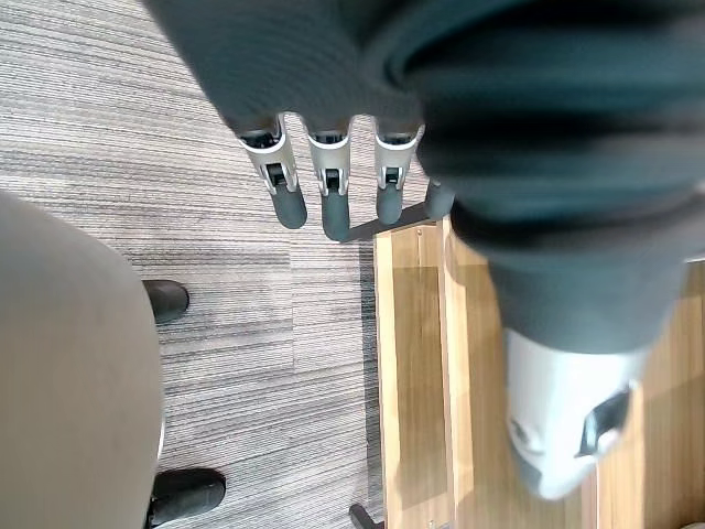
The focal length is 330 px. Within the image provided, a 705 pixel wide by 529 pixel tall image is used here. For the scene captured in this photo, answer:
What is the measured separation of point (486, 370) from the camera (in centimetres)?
40.9

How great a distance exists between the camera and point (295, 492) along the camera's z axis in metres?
0.59

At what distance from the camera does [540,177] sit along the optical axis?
0.05 m

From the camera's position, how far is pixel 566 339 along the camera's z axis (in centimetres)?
6.1

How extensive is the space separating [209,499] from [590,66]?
644 mm

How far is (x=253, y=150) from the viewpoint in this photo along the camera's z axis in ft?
0.39

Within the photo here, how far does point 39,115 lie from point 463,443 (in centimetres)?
69.3

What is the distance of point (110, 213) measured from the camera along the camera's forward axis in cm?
46.7

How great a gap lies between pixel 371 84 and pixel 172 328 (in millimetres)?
535

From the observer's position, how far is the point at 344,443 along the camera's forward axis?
62.9cm

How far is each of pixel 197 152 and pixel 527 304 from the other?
0.57 m

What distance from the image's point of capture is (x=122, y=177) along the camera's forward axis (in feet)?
1.56

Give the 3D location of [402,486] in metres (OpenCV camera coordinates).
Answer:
(0.070, 0.365, 0.565)

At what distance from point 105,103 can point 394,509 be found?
2.528 feet

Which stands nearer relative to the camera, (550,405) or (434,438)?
(550,405)

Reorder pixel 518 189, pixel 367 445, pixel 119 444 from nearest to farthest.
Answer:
pixel 518 189 → pixel 119 444 → pixel 367 445

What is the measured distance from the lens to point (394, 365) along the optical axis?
56.2cm

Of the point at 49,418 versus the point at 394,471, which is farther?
the point at 394,471

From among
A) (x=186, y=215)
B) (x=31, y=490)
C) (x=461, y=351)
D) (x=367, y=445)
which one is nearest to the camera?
(x=31, y=490)

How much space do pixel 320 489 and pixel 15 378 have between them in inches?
24.66

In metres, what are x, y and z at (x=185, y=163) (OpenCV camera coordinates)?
(-0.269, -0.167, 0.509)

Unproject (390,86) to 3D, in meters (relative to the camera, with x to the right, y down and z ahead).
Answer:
(0.005, -0.034, 0.061)

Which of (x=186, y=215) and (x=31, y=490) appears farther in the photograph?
(x=186, y=215)
